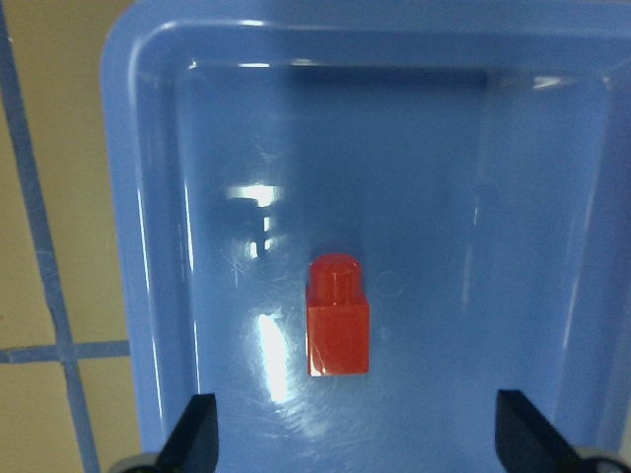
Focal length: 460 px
- would the block be more than 7 cm across
- no
- how long is the block actually, not in the image
- 6 cm
- Any idea how far the block at pixel (337, 317) is from the tray at pixel (159, 197)?
- 11 cm
- At what distance from the camera does the block appear?
- 23 cm
